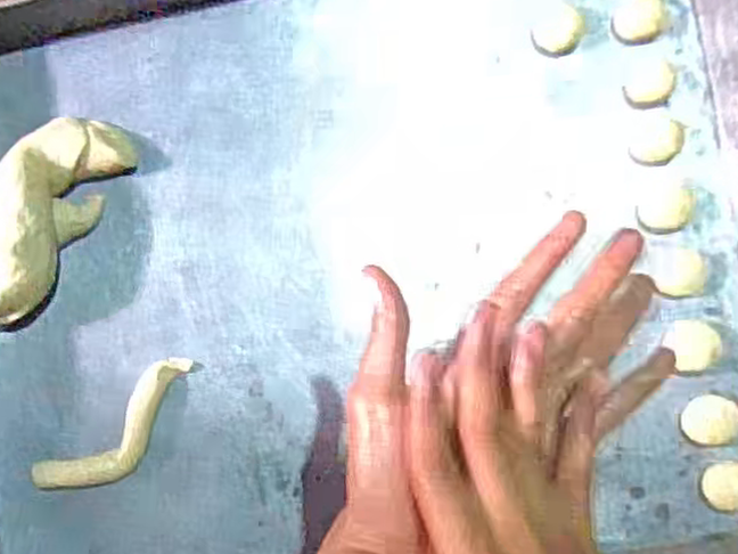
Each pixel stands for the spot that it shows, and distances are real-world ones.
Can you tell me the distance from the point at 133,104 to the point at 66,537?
0.999 ft

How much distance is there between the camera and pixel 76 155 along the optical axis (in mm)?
516

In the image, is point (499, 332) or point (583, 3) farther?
point (583, 3)

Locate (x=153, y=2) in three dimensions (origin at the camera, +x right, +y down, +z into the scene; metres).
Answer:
(-0.152, -0.188, 0.533)

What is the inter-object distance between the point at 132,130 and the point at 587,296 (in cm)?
32.3

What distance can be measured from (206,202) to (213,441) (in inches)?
6.51

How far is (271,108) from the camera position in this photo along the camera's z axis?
536mm

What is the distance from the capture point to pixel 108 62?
53.0 cm

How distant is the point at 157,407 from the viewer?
0.508 metres

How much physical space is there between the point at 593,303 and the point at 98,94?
0.357 metres

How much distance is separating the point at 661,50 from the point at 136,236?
0.352m

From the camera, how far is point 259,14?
53.9 cm

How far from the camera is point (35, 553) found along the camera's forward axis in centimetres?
47.6

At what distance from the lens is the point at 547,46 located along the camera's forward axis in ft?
1.790

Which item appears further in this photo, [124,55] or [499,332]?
[124,55]

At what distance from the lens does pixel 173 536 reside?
1.637 ft

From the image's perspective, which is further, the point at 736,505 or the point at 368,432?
the point at 736,505

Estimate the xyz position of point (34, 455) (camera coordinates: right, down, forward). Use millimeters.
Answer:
(-230, 123, 490)

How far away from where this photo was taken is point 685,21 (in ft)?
1.783

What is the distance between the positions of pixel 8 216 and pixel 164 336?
13.2cm

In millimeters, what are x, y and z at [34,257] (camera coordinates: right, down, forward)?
(-226, -14, 490)

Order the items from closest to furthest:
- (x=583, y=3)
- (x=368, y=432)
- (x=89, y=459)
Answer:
(x=368, y=432)
(x=89, y=459)
(x=583, y=3)

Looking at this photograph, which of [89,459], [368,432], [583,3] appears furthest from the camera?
[583,3]
